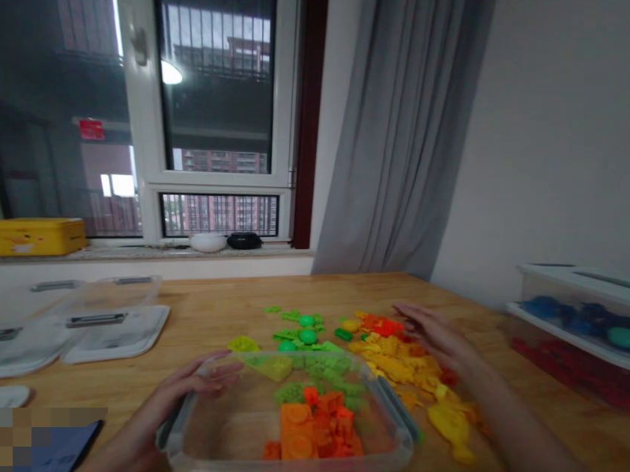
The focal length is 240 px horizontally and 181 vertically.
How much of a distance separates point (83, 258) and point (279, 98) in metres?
1.08

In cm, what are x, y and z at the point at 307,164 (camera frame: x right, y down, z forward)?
(-3.4, -37.1, 93.4)

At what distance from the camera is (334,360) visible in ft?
1.56

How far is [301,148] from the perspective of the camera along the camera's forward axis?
920mm

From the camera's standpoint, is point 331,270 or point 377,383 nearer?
point 377,383

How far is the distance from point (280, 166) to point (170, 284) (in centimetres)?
75.3

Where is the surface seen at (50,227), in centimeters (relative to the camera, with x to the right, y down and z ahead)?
(-85.6, -3.7, 66.1)

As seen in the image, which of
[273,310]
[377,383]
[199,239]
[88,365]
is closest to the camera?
[377,383]

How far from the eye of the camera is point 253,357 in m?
0.46

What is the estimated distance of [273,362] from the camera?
1.470ft

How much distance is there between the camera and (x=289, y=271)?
1.02 meters

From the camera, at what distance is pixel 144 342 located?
1.560 feet

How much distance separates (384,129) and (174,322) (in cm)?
105.9

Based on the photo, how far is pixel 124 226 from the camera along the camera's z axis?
328.4cm

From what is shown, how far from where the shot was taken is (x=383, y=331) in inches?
23.25

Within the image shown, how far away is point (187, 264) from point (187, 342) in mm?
401

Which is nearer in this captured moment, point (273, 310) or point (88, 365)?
point (88, 365)

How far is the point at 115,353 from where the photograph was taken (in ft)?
1.42

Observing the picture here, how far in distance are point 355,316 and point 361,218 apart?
0.51 metres

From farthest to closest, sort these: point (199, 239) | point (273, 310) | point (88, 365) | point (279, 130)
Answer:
1. point (279, 130)
2. point (199, 239)
3. point (273, 310)
4. point (88, 365)

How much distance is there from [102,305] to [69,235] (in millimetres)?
432

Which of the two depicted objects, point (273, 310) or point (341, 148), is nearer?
point (273, 310)

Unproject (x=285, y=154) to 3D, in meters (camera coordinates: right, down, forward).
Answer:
(-0.129, -0.457, 1.005)
